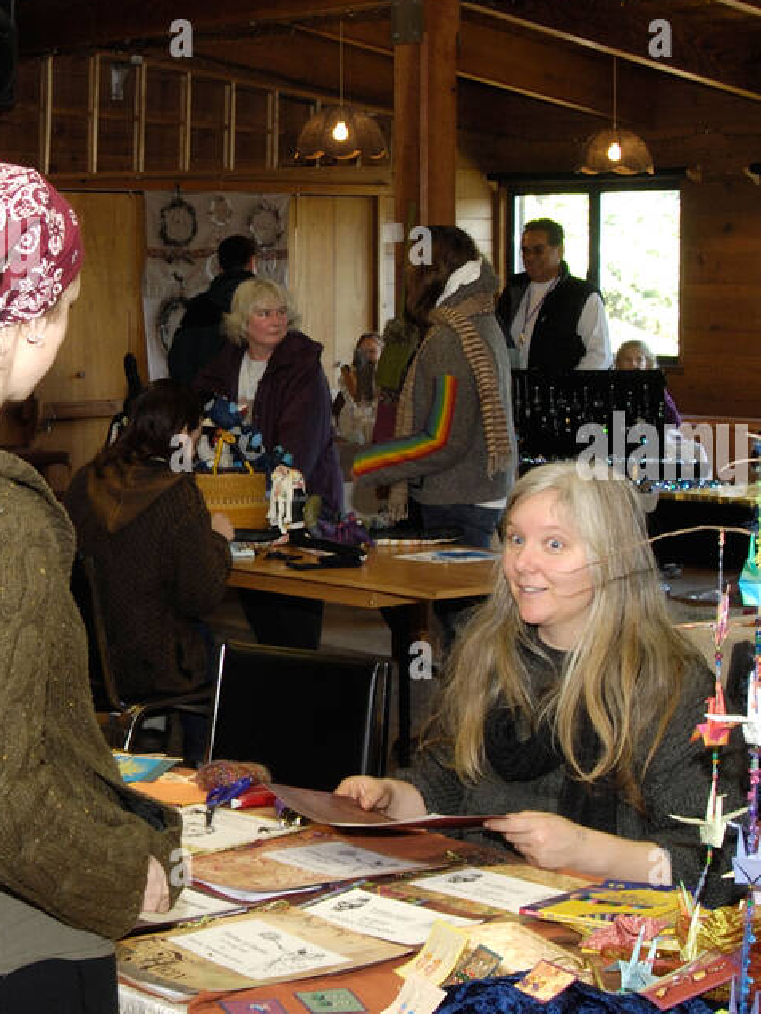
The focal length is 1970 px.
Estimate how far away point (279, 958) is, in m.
2.48
